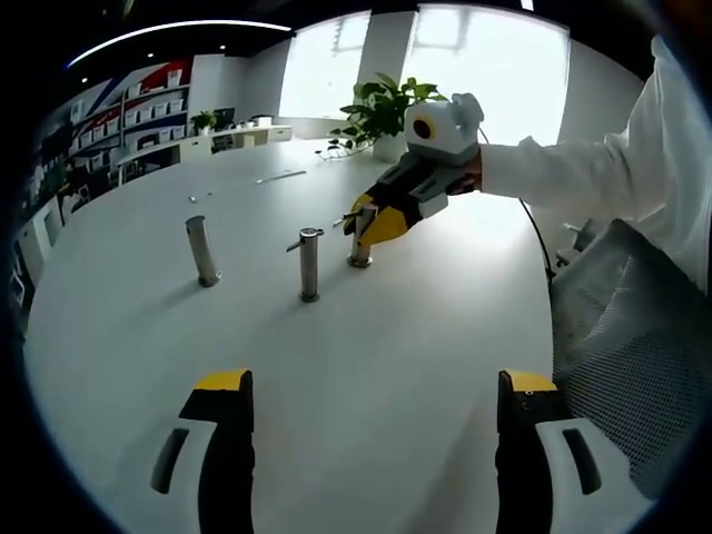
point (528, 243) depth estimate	41.4 centimeters
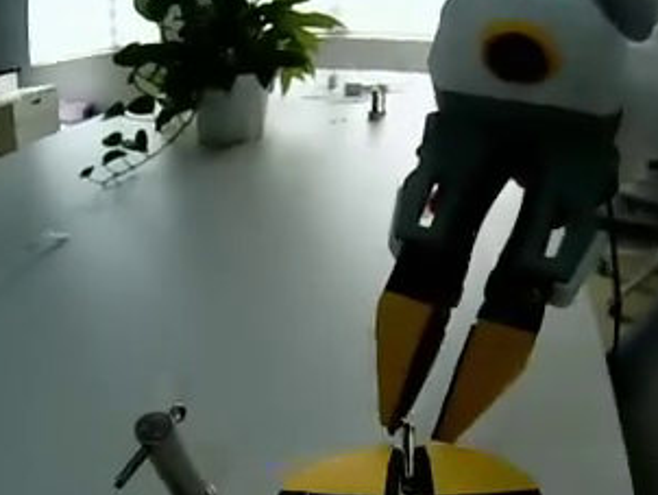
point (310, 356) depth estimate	31.8 centimeters
